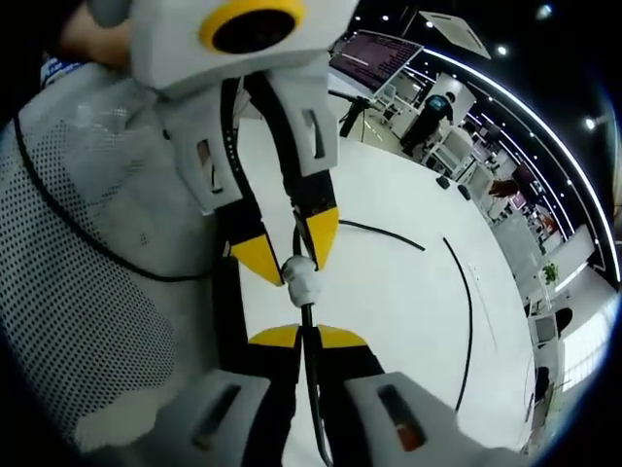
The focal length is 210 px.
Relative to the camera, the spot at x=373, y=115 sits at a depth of 421.4 cm.
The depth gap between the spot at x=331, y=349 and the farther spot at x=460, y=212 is 56.3 cm.
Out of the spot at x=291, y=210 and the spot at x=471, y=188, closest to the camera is the spot at x=291, y=210.
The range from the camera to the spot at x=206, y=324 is 18.2 cm.
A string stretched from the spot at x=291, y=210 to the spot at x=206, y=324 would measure 20.1 cm.
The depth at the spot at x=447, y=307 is 32.3 cm.
